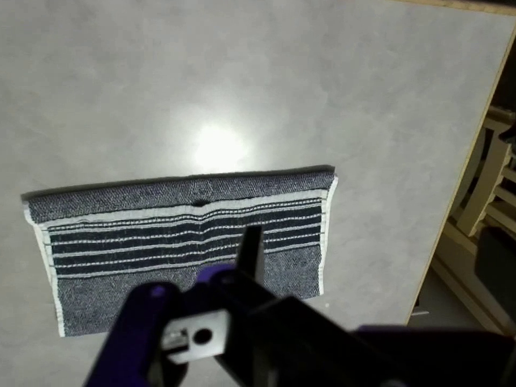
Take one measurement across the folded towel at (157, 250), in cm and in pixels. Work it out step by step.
True size ≈ 40.9 cm
Edge pixels: (45, 265), (327, 229)
Size in the image = √((327 − 45)² + (265 − 229)²) = 284 px
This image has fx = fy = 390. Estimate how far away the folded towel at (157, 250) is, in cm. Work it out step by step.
Distance = focal length × true size / size in the image = 390 × 40.9 / 284 = 56.2 cm
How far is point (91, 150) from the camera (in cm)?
49.0
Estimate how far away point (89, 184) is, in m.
0.511
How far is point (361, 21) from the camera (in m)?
0.505
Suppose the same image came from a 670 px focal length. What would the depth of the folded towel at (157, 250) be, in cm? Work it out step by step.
Distance = focal length × true size / size in the image = 670 × 40.9 / 284 = 96.5 cm
